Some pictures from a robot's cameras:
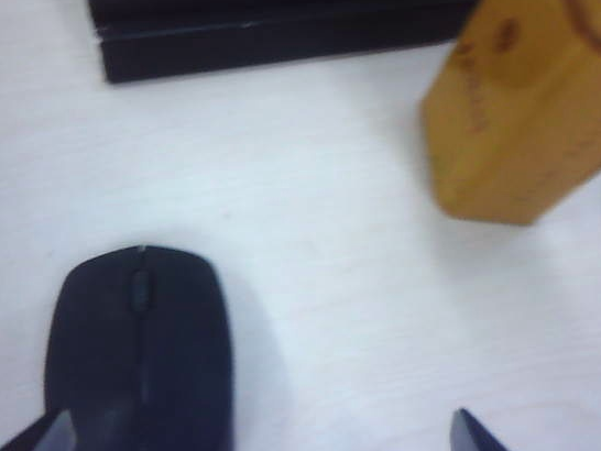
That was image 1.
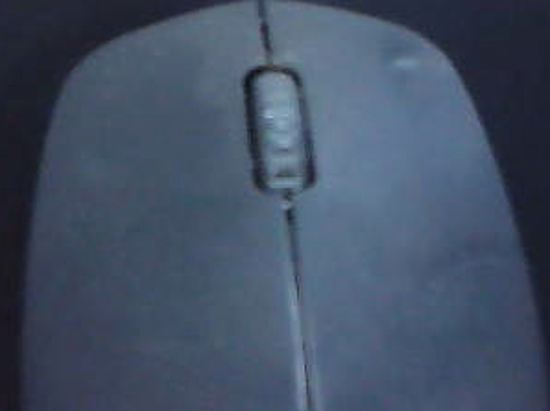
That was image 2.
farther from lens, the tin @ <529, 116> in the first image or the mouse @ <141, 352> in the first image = The tin.
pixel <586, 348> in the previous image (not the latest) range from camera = 237 mm.
